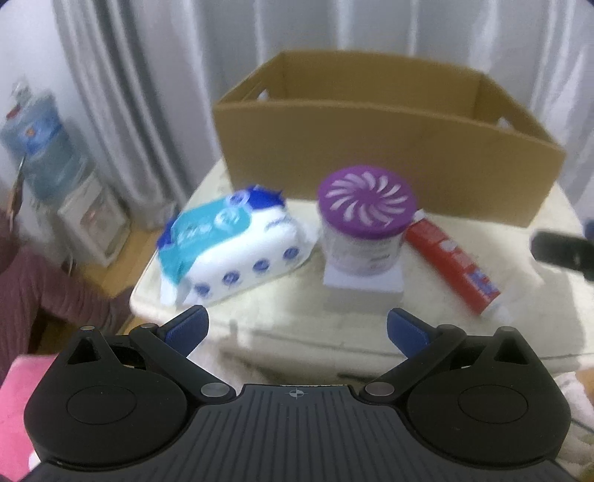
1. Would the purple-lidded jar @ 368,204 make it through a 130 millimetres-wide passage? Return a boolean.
True
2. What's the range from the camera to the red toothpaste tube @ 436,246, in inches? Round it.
Roughly 9 inches from the viewpoint.
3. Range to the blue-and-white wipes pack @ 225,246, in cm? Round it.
It's about 21 centimetres away.
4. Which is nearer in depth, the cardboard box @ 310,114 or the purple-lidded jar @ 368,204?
It looks like the purple-lidded jar is nearer.
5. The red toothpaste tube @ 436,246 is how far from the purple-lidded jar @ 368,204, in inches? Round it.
Approximately 4 inches.
